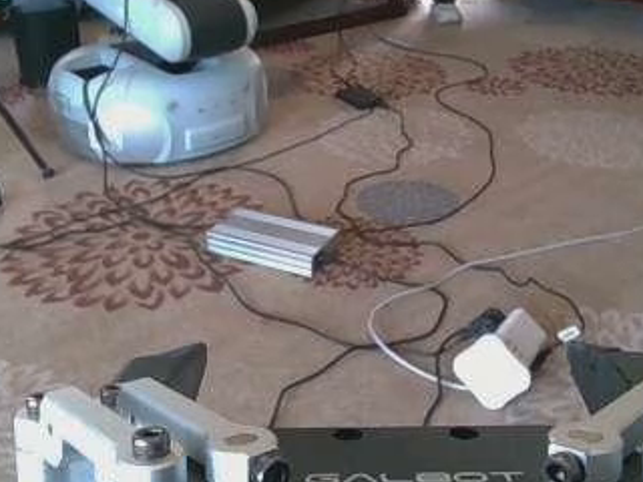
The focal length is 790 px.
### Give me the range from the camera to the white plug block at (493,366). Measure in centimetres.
122

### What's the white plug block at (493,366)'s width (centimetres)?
10

